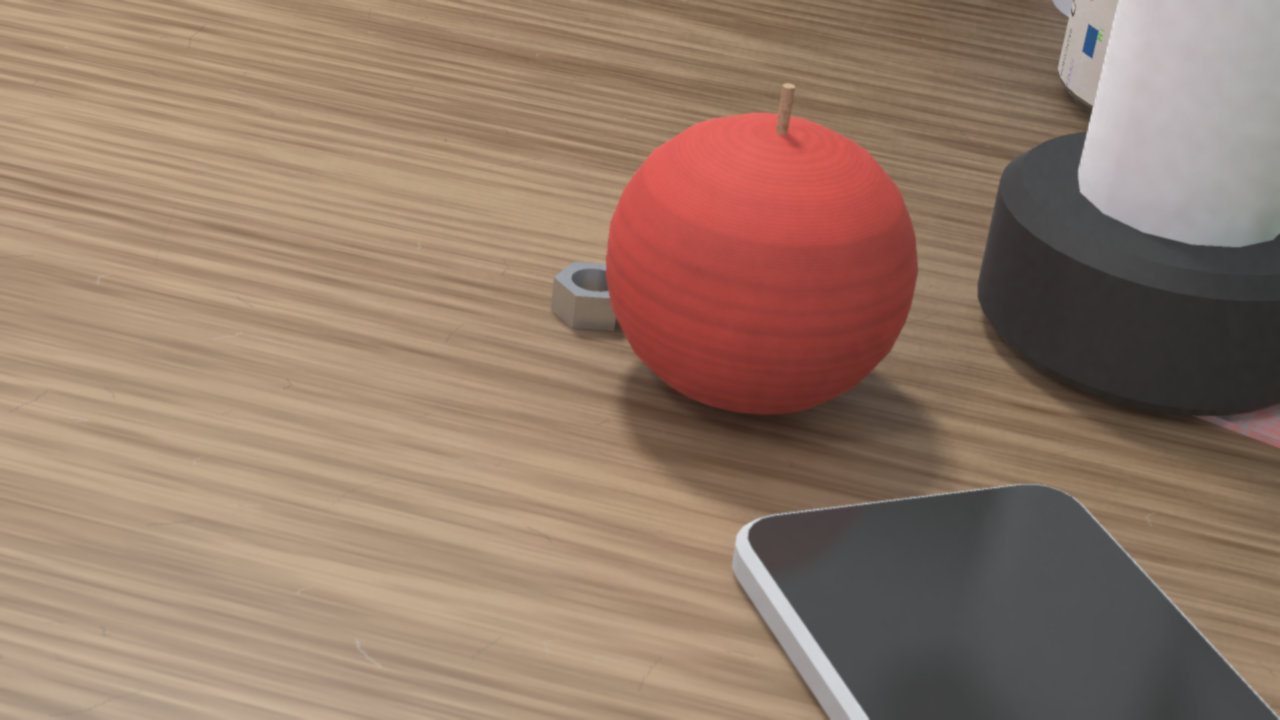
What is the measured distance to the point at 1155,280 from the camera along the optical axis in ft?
1.478

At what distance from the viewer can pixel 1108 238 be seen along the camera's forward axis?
0.459 meters

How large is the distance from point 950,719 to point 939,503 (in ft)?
0.215

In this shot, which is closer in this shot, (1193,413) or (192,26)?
(1193,413)

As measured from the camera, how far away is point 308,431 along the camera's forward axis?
1.399 feet

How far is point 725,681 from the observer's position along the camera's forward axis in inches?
14.67

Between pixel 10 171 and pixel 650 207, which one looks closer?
pixel 650 207

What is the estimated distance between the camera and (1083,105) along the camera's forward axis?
0.610 meters

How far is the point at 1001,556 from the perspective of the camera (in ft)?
1.315

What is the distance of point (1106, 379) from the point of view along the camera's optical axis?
18.25 inches

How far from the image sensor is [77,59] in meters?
0.570

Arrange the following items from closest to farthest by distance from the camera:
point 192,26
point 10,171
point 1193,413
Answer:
point 1193,413 < point 10,171 < point 192,26

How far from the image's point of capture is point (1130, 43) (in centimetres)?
45.5

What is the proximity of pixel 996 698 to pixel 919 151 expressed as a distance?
24.5 cm

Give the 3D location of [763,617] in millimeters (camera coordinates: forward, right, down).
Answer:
(387, 22, 46)

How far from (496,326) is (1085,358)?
0.128 m

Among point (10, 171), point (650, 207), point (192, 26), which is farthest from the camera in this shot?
point (192, 26)

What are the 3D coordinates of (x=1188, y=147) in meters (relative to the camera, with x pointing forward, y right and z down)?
(0.452, 0.116, -0.045)

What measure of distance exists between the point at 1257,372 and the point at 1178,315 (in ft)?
0.080

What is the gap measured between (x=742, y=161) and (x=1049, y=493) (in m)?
0.089

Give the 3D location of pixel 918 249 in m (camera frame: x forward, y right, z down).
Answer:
(0.528, 0.069, -0.027)

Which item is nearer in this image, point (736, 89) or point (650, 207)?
point (650, 207)

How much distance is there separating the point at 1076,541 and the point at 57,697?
0.618 ft
